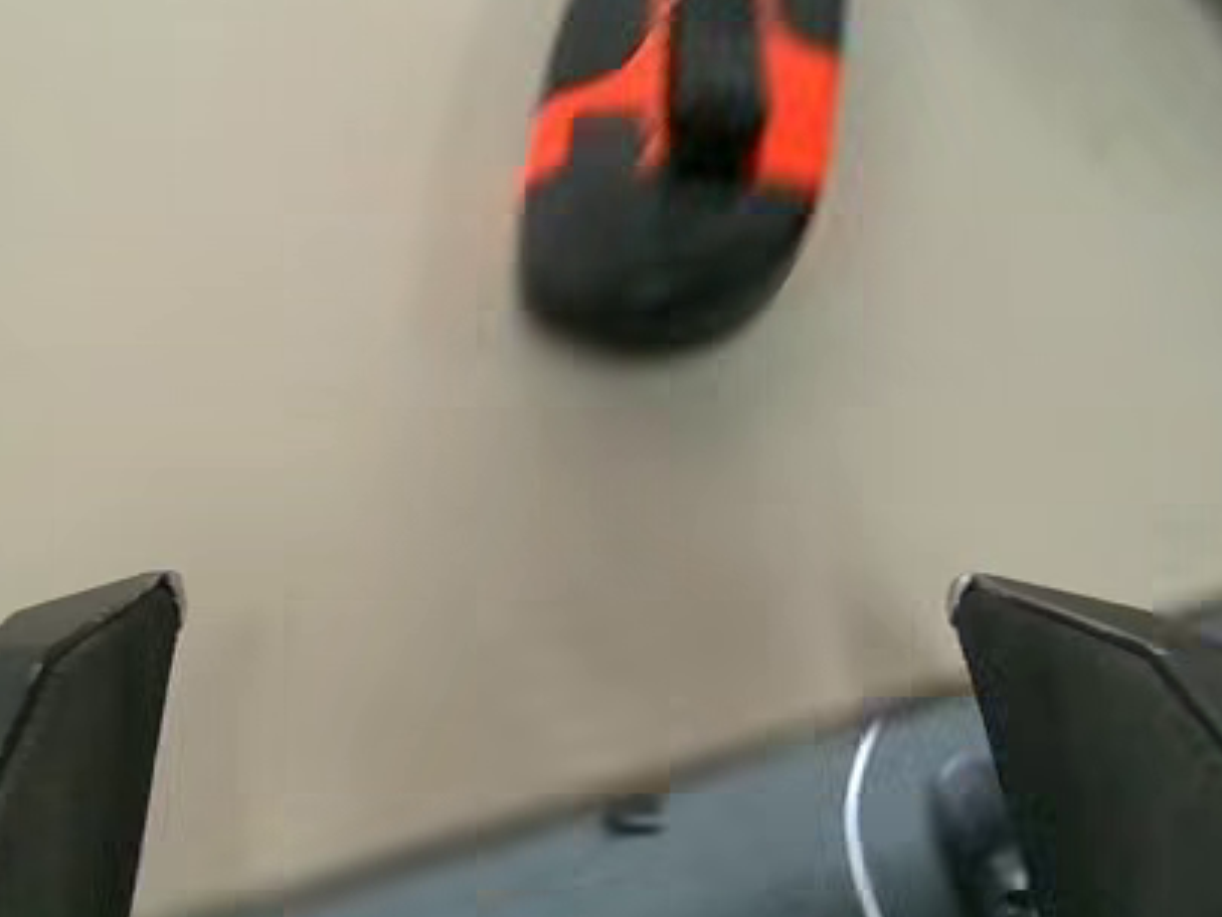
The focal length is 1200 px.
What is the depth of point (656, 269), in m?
0.141
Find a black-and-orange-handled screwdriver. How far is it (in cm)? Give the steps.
Location: (680, 143)
Edge pixels: (549, 69), (834, 101)
Span in pixels = √((834 − 549)² + (101 − 69)²) = 287 px
True span ≈ 3.7 cm
Distance from the camera = focal length × true span ÷ span in pixels = 1200 × 3.7 ÷ 287 = 15.5 cm
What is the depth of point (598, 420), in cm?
14.8
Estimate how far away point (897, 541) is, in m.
0.146
